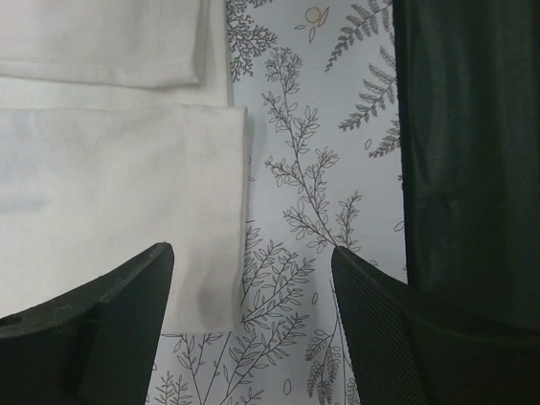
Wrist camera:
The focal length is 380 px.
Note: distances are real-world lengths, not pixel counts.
* **line length point x=165, y=359 to point x=380, y=367:** 0.129 meters
* **point x=146, y=169 z distance from camera:** 0.183 meters
* **estimated depth of point x=380, y=367:** 0.092 meters
* **straight-line distance point x=146, y=169 to point x=395, y=191:** 0.123 meters
* **viewer distance to point x=5, y=243:** 0.182 meters
* **depth of point x=94, y=97:** 0.182 meters
* **point x=94, y=97 to point x=5, y=243 straight line:** 0.087 meters
